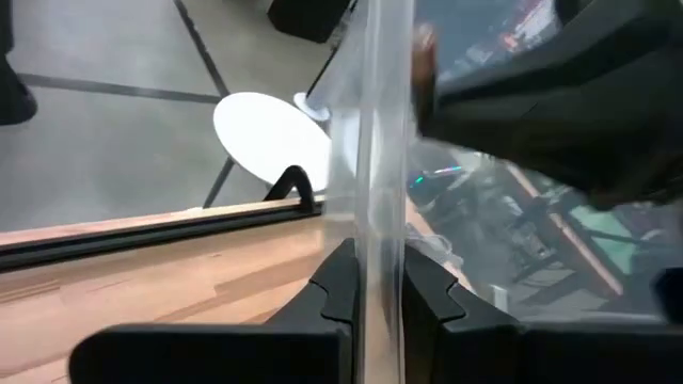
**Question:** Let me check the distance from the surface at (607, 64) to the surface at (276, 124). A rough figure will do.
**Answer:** 101 cm

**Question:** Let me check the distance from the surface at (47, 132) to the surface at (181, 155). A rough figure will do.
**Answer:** 51 cm

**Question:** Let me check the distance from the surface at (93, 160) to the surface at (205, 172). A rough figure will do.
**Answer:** 46 cm

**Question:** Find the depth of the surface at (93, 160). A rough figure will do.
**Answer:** 140 cm

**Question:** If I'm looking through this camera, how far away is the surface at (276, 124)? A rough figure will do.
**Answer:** 107 cm

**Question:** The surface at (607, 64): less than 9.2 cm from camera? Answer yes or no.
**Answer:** no

